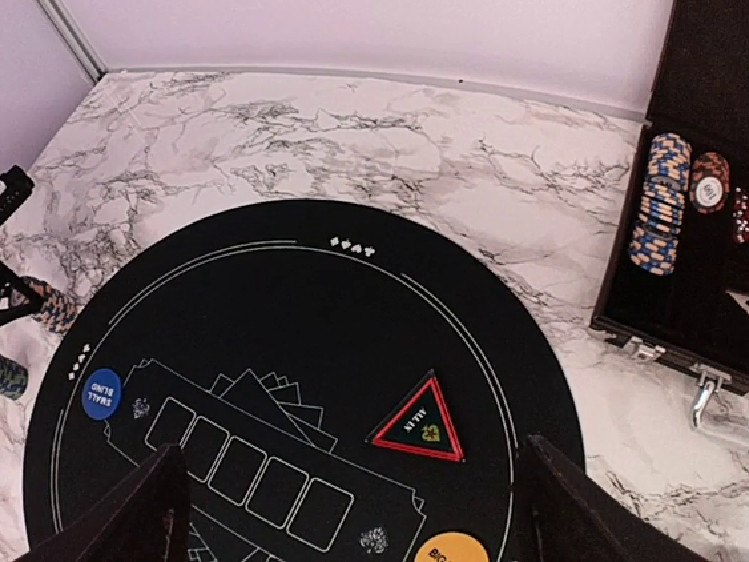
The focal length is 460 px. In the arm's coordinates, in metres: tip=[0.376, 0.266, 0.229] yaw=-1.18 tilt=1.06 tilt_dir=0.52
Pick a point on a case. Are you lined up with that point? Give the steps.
Case: at (719, 95)
Going straight down, the gripper lands at: (422, 496)
Gap right in the image ≈ 0.293 m
Gap up in the image ≈ 0.251 m
Image right, in the arm's axes = (cos(yaw), sin(yaw)) = (cos(-1.18), sin(-1.18)) = (0.381, -0.925)
Image up, in the arm's axes = (-sin(yaw), cos(yaw)) = (0.925, 0.381)
Move = gap right * image right + gap up * image up = 0.293 * (0.381, -0.925) + 0.251 * (0.925, 0.381) = (0.344, -0.175) m
New position = tip + move = (0.376, 0.266) + (0.344, -0.175) = (0.720, 0.091) m
Distance to move = sqrt(0.344^2 + (-0.175)^2) = 0.386 m
Lined up (within 0.02 m)? 0.386 >= 0.02, so no
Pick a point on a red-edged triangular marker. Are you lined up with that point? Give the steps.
Red-edged triangular marker: at (419, 428)
Going straight down, the gripper lands at: (422, 496)
Gap right in the image ≈ 0.000 m
Gap up in the image ≈ 0.048 m
Image right, in the arm's axes = (cos(yaw), sin(yaw)) = (cos(-1.18), sin(-1.18)) = (0.381, -0.925)
Image up, in the arm's axes = (-sin(yaw), cos(yaw)) = (0.925, 0.381)
Move = gap right * image right + gap up * image up = 0.000 * (0.381, -0.925) + 0.048 * (0.925, 0.381) = (0.044, 0.018) m
New position = tip + move = (0.376, 0.266) + (0.044, 0.018) = (0.420, 0.284) m
Distance to move = sqrt(0.044^2 + 0.018^2) = 0.048 m
Lined up (within 0.02 m)? 0.048 >= 0.02, so no
